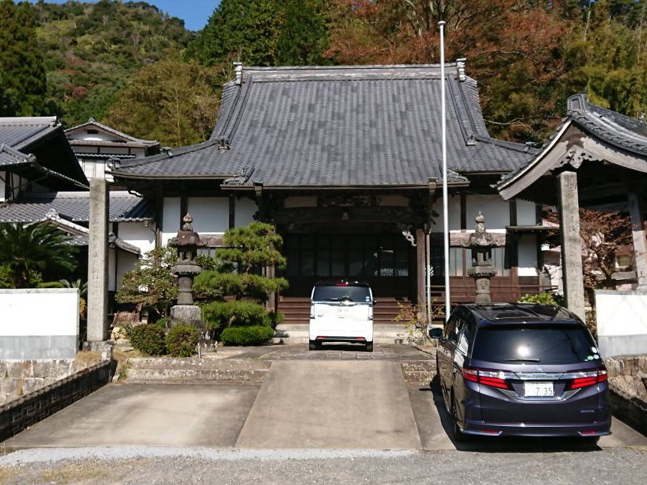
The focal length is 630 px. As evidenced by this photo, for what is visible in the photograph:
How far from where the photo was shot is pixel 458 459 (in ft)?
24.1

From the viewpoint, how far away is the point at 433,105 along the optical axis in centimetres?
2364

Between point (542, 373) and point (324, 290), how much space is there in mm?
7553

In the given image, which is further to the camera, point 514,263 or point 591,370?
point 514,263

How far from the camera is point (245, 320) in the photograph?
15823 mm

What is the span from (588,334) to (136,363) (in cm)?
799

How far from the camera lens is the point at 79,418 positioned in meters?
9.27

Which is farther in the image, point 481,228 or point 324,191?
point 324,191

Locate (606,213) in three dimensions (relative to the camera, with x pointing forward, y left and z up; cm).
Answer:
(1878, -847, 86)

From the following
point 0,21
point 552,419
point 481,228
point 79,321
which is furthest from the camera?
point 0,21

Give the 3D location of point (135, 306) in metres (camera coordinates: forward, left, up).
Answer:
(20.34, 6.12, -2.09)

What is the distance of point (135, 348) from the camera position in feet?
41.4

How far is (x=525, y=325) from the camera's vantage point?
7.56 metres

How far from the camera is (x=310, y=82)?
25433 millimetres

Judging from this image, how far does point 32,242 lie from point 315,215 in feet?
26.8

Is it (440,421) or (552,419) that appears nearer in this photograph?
(552,419)

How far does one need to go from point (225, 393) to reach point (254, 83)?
17.3 meters

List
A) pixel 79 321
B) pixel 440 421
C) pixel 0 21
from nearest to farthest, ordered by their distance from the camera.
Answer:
1. pixel 440 421
2. pixel 79 321
3. pixel 0 21

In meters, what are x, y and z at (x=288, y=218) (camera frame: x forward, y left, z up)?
(19.54, 1.09, 0.76)

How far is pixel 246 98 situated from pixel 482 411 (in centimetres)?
1930

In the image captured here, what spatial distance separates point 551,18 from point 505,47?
4.25 meters

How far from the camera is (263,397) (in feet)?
32.2

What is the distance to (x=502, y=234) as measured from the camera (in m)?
20.1
